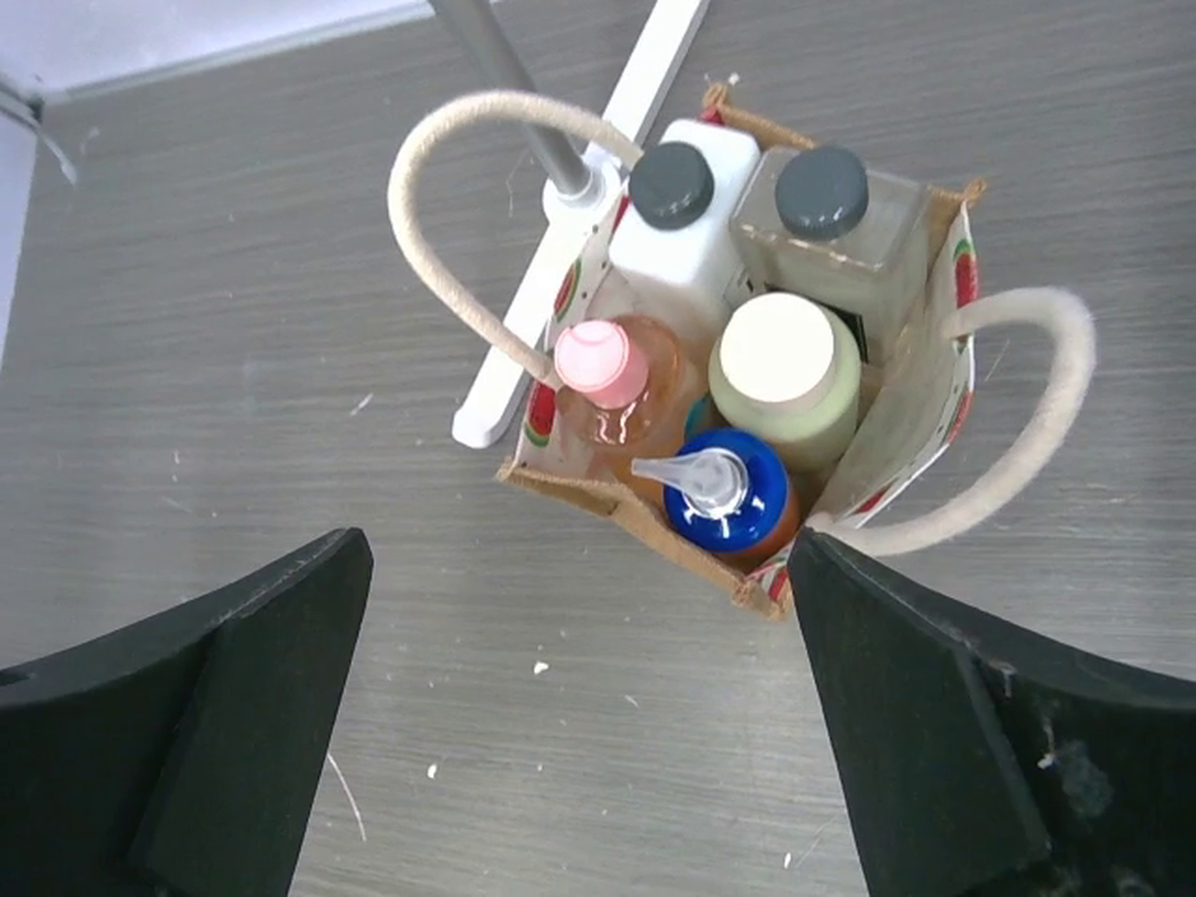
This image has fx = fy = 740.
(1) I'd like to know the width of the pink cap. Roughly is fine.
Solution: 39 mm
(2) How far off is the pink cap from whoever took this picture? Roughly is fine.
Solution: 283 mm
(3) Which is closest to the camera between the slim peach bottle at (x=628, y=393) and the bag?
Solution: The slim peach bottle
